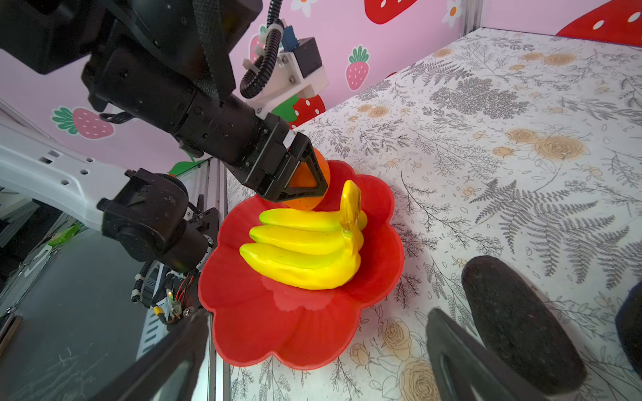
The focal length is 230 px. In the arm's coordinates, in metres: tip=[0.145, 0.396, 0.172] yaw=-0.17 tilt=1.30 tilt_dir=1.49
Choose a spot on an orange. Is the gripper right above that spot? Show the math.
Orange: at (302, 180)
Spot straight below the gripper: (371, 388)
Gap right in the image: about -0.025 m
Gap up in the image: about 0.140 m
Image right, in the arm's axes = (cos(yaw), sin(yaw)) = (cos(-0.17), sin(-0.17)) = (0.986, -0.169)
Image up, in the arm's axes = (-sin(yaw), cos(yaw)) = (0.169, 0.986)
Move = gap right * image right + gap up * image up = -0.025 * (0.986, -0.169) + 0.140 * (0.169, 0.986) = (-0.001, 0.142) m
New position = tip + move = (0.145, 0.396) + (-0.001, 0.142) = (0.144, 0.538) m
Distance to move = sqrt((-0.001)^2 + 0.142^2) = 0.142 m
Lined up (within 0.02 m)? 0.142 >= 0.02, so no
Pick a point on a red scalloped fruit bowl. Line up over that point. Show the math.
Red scalloped fruit bowl: at (293, 323)
Spot straight below the gripper: (371, 388)
Gap right in the image: about -0.072 m
Gap up in the image: about 0.054 m
Image right, in the arm's axes = (cos(yaw), sin(yaw)) = (cos(-0.17), sin(-0.17)) = (0.986, -0.169)
Image up, in the arm's axes = (-sin(yaw), cos(yaw)) = (0.169, 0.986)
Move = gap right * image right + gap up * image up = -0.072 * (0.986, -0.169) + 0.054 * (0.169, 0.986) = (-0.062, 0.065) m
New position = tip + move = (0.145, 0.396) + (-0.062, 0.065) = (0.083, 0.461) m
Distance to move = sqrt((-0.062)^2 + 0.065^2) = 0.090 m
Already lined up (within 0.02 m)? 0.090 >= 0.02, so no
